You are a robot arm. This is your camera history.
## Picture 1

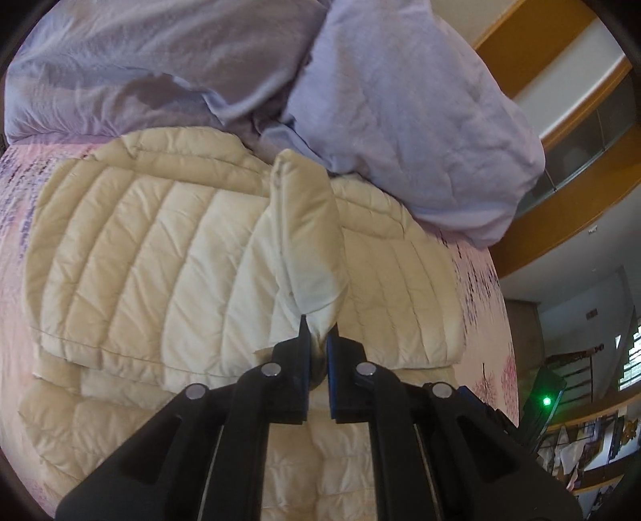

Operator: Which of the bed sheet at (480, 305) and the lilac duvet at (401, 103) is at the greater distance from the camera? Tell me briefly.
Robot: Looks like the bed sheet.
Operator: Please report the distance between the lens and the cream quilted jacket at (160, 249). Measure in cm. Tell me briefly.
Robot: 16.6 centimetres, roughly.
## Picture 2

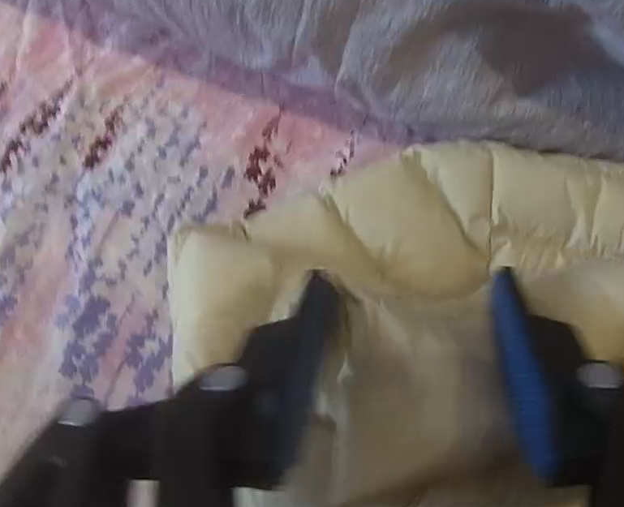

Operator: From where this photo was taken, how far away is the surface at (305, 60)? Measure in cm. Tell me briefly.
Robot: Approximately 20.3 centimetres.
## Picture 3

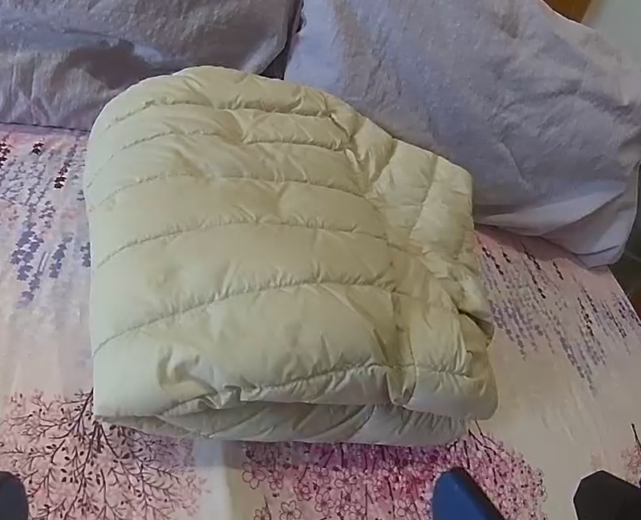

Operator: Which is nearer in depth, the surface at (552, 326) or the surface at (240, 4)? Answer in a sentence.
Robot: The surface at (240, 4) sits closer.
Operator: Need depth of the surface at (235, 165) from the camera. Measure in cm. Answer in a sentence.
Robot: It's about 31.1 centimetres away.
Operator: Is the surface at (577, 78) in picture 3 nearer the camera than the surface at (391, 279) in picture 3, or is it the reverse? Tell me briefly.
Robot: The surface at (391, 279) in picture 3.
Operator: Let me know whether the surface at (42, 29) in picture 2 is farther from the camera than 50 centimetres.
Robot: nope
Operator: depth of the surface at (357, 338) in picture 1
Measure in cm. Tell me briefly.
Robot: About 23.6 centimetres from the camera.
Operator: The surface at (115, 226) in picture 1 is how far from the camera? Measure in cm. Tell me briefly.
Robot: About 15.4 centimetres.
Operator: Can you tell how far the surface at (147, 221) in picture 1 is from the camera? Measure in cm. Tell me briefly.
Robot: Roughly 17.0 centimetres from the viewpoint.
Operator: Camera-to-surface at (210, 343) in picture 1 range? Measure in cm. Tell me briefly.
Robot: 15.9 centimetres.
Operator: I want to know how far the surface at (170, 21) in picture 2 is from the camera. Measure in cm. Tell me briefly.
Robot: 20.9 centimetres from the camera.
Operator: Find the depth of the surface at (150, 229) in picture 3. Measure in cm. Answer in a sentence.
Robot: That's 26.0 centimetres.
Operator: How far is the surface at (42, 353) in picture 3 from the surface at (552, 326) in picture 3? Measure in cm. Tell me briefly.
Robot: About 52.7 centimetres apart.
